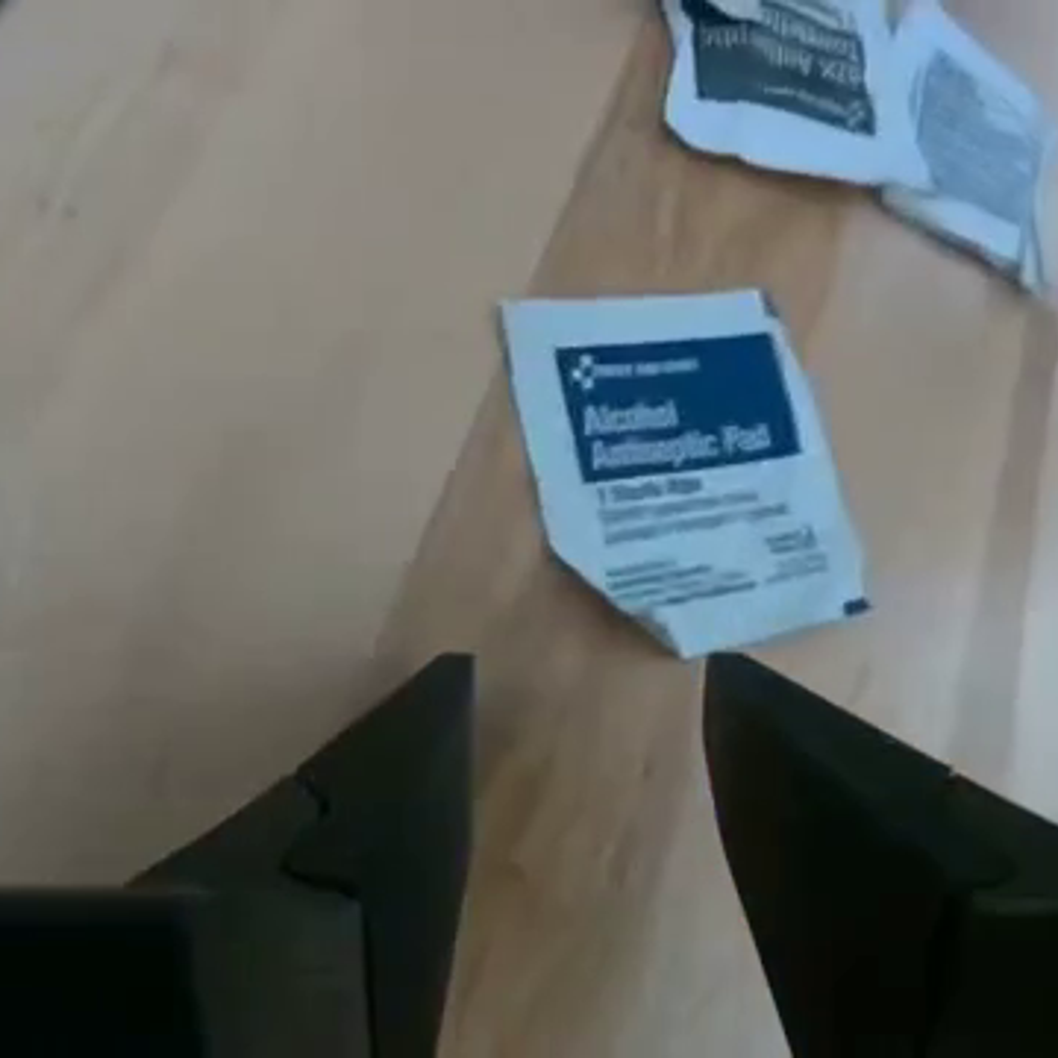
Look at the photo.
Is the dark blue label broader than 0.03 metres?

Nope.

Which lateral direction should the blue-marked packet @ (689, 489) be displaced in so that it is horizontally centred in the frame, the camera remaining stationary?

left

